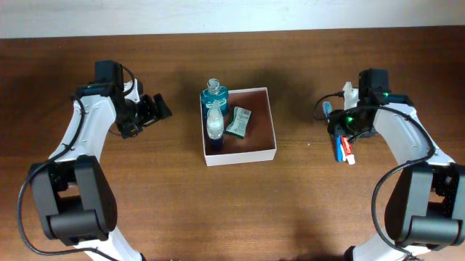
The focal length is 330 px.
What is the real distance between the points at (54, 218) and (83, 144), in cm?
11.3
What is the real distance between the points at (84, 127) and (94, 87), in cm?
13.5
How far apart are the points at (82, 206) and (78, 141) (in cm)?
10.0
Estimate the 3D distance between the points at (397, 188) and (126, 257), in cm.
48.6
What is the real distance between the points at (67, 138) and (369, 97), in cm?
56.5
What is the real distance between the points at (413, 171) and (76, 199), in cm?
48.5
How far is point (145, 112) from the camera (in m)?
0.802
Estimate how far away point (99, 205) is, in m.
0.474
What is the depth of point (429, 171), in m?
0.459
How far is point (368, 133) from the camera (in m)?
0.820
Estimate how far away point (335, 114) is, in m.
0.820
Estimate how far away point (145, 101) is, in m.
0.807
